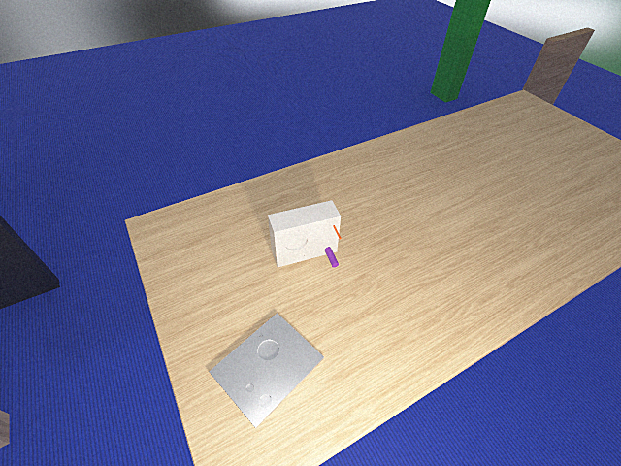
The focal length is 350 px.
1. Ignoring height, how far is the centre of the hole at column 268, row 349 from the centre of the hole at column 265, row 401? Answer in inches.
4
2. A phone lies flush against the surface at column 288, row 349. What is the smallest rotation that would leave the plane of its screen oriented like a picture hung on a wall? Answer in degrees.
90
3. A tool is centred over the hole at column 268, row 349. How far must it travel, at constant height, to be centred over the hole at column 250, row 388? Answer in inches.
3
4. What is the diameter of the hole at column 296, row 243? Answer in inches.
2
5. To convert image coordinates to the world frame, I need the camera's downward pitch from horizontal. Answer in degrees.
49
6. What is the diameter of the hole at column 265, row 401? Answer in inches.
1
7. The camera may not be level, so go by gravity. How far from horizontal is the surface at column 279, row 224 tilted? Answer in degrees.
1
